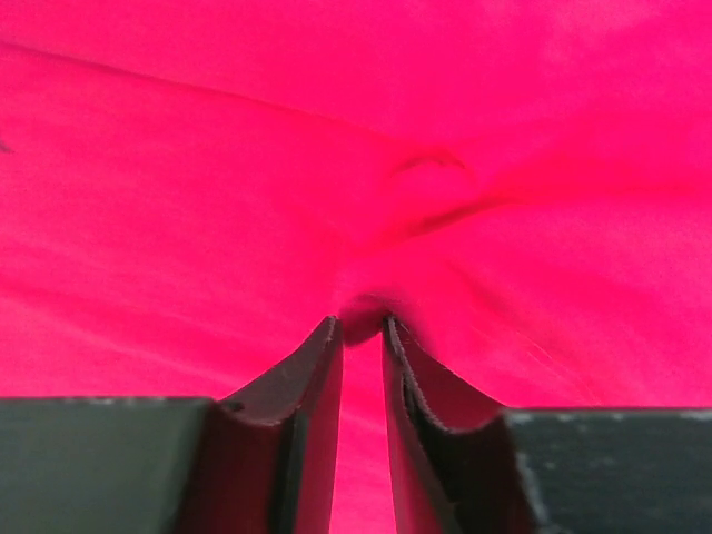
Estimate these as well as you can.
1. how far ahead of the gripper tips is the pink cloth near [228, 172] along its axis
0.052 m.
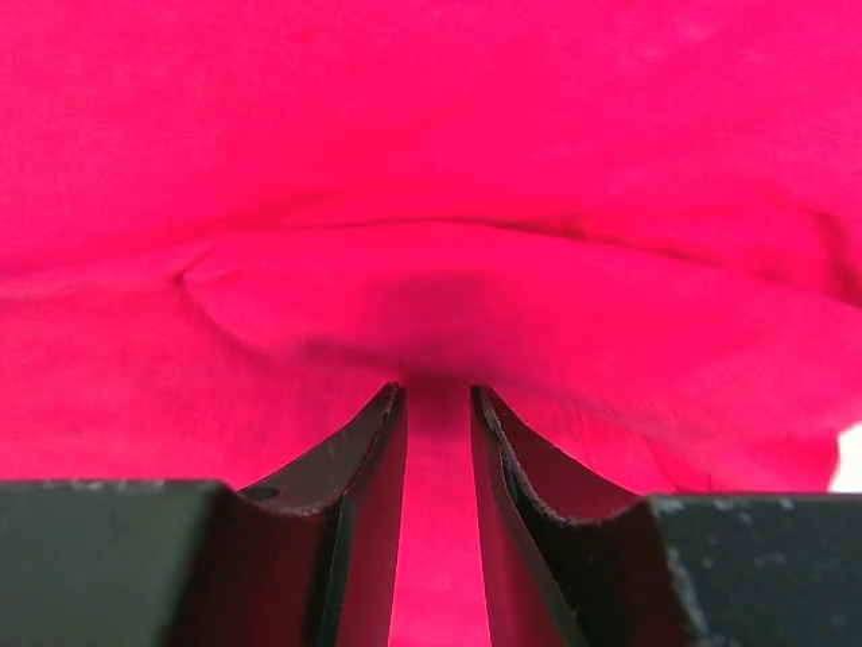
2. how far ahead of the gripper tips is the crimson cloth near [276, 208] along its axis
0.027 m.
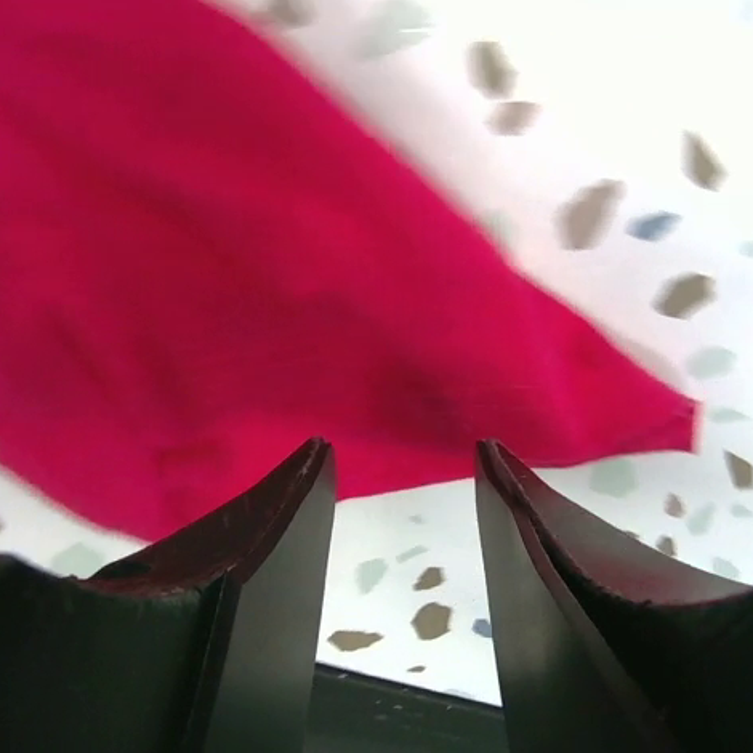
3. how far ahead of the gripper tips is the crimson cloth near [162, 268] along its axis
0.046 m.
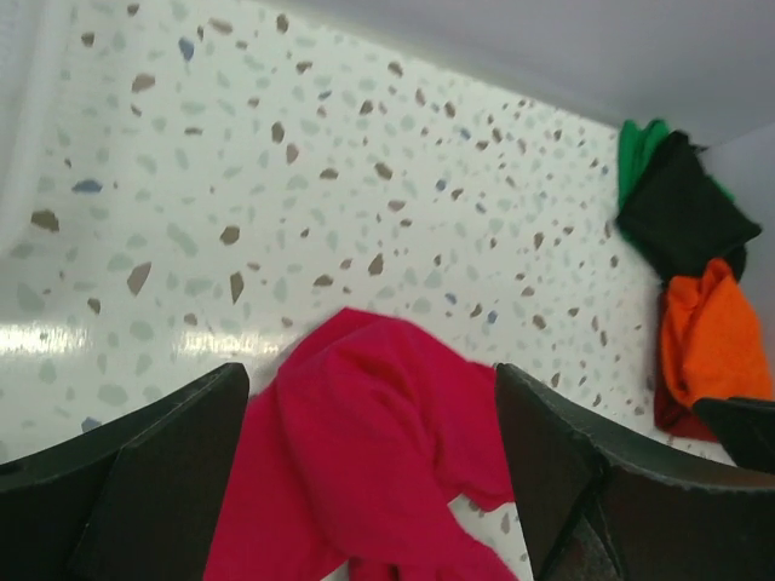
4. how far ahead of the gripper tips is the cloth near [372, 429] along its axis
0.087 m.
